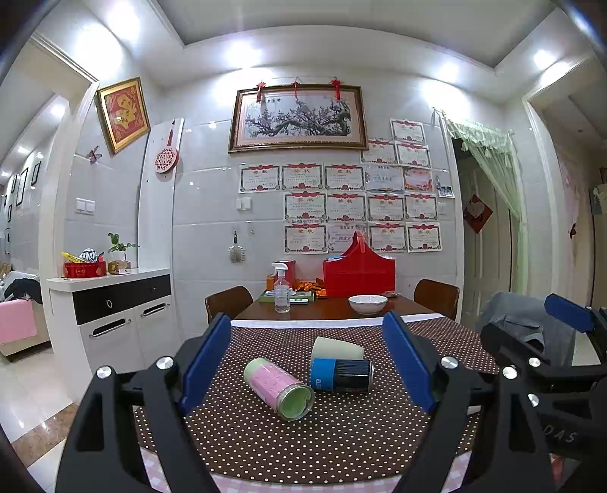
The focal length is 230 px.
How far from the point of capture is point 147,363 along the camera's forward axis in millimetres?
1065

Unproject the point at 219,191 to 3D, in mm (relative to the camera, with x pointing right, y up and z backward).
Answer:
(-584, 421, -1480)

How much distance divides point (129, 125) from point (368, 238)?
195.8 cm

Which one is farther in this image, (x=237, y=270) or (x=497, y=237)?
(x=497, y=237)

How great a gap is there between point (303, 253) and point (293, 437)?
1239 millimetres

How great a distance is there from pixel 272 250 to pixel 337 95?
4.067 ft

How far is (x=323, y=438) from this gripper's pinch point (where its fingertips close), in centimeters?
26.3

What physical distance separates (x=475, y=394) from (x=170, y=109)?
7.467ft

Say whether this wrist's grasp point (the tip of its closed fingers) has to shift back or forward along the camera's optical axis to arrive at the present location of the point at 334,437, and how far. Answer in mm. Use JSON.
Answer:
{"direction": "forward", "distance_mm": 127}

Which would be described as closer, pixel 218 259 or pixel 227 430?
pixel 227 430

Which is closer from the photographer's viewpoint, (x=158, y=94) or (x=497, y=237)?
(x=158, y=94)

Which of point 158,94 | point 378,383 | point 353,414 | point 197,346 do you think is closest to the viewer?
point 197,346

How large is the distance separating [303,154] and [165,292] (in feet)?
4.362

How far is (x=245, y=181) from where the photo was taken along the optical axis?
1.476m

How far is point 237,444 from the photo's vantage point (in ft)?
0.772

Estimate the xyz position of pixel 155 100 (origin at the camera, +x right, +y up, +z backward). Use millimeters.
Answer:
(-1334, 1363, -1427)

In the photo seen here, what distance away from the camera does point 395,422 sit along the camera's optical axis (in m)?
0.273

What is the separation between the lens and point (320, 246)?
146.9 cm

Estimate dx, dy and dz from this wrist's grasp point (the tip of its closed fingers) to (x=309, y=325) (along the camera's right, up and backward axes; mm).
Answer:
(13, -217, -654)

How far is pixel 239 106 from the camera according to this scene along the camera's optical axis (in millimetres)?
1461

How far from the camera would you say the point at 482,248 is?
1919mm

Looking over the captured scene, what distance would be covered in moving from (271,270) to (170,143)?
1.275 metres

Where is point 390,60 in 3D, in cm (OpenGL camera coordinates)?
(69.6, 157.7, -132.4)

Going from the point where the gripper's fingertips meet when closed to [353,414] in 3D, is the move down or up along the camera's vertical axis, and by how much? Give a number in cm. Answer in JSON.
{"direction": "down", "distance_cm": 22.8}

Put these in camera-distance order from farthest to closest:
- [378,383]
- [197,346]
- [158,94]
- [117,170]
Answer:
[158,94] → [117,170] → [378,383] → [197,346]

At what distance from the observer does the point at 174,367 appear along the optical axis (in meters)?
0.067

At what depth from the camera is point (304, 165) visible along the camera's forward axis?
146.6 centimetres
